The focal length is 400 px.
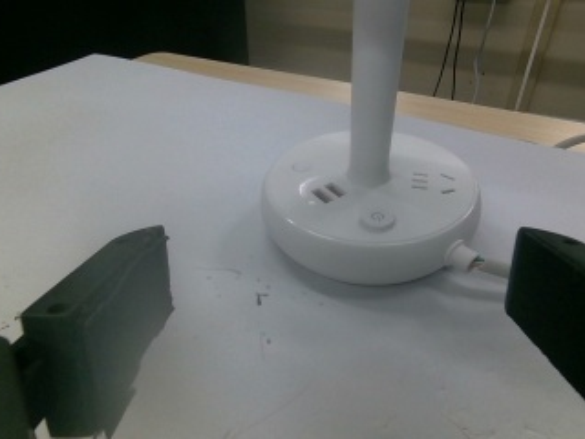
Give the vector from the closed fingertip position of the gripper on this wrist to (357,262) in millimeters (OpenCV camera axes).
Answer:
(18, 13, 65)

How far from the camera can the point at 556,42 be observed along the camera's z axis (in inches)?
45.24

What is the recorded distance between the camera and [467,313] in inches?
6.90

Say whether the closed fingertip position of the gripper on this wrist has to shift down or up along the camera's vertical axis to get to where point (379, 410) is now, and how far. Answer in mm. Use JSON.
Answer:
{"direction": "down", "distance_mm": 64}

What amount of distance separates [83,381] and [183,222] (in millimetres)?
185

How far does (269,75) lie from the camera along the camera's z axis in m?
0.498

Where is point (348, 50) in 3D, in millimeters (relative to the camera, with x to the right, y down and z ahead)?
(204, -618, 1443)

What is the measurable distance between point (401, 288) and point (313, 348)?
0.053 meters

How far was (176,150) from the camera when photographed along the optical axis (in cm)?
31.4

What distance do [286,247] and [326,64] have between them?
4.815ft

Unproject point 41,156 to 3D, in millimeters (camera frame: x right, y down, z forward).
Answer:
(-202, -51, 322)

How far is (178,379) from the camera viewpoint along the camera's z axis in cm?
16.0

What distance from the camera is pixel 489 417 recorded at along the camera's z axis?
0.139 metres

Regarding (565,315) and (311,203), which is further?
(311,203)

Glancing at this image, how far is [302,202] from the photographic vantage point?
200 mm

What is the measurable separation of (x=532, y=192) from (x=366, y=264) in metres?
0.139

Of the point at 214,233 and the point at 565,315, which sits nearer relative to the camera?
the point at 565,315

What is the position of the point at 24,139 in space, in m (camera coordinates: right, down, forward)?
(-0.233, -0.069, 0.349)

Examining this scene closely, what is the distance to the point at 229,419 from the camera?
5.75 inches

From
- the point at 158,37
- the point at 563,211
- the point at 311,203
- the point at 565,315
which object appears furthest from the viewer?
the point at 158,37

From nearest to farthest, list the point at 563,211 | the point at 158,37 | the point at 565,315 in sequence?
the point at 565,315, the point at 563,211, the point at 158,37

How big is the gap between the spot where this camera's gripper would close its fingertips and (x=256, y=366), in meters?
0.078

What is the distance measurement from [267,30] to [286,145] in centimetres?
142.7

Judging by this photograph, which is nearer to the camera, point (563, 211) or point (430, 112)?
point (563, 211)

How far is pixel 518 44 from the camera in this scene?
119.7 centimetres

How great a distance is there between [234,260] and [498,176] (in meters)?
0.181

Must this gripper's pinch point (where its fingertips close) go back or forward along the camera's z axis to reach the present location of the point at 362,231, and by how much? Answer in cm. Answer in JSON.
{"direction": "forward", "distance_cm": 6.7}
